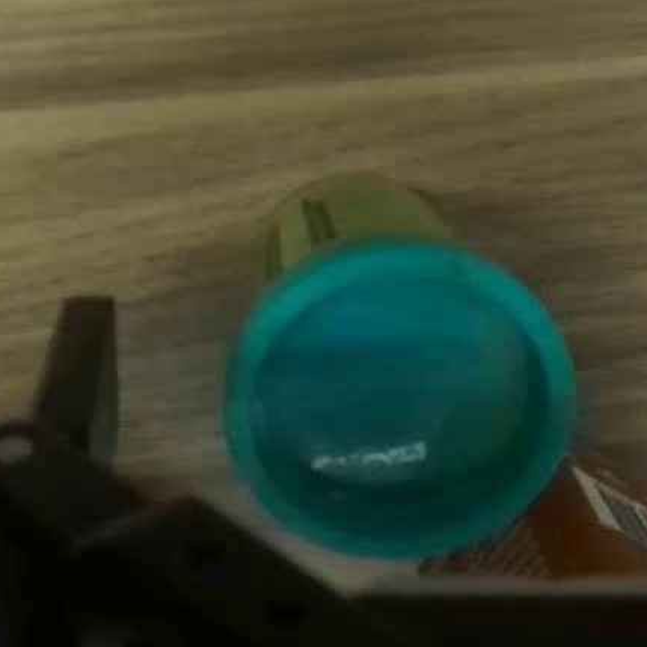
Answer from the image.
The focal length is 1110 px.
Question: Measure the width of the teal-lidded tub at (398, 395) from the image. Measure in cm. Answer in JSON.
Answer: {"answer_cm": 5.2}

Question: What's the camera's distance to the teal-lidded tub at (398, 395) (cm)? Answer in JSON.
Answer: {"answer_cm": 16.5}

